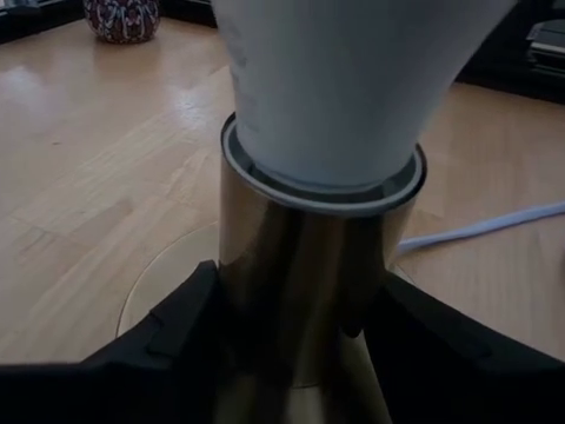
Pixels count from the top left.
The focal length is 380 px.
- Need the closer of the spot at pixel (193, 95) and the brass socket at (305, 309) to the camera. Format: JSON
- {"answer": "brass socket at (305, 309)"}
- Where along the depth axis is the spot at pixel (26, 220), counting from the camera in m? Format: JSON
- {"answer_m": 0.153}
- How far does the spot at pixel (61, 165) lie from the point of view of this shot in m? Format: JSON
- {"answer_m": 0.183}
- What is the distance between the camera and the spot at pixel (496, 84) in m? Format: JSON
- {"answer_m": 0.317}
- Of the spot at pixel (297, 191) and the spot at pixel (160, 80), which is a longer way from the camera? Format: JSON
- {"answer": "spot at pixel (160, 80)"}
- What's the z-distance of the spot at pixel (104, 26) from the camera in m? Format: JSON
- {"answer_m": 0.308}
- how far is it the brass socket at (305, 309) to the spot at pixel (297, 191)
Answer in m. Format: JSON
- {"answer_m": 0.028}
